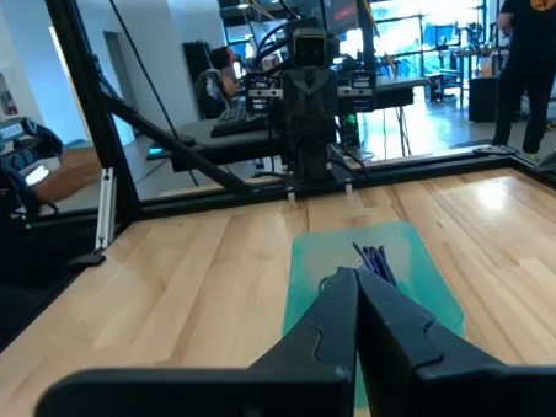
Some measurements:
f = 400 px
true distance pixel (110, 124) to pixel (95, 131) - 2.6 centimetres
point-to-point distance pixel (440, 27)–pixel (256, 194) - 397.4 centimetres
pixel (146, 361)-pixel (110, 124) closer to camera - pixel (146, 361)
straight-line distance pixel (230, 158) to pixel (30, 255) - 50.2 centimetres
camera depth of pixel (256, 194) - 75.3 centimetres
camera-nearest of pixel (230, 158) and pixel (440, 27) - pixel (230, 158)
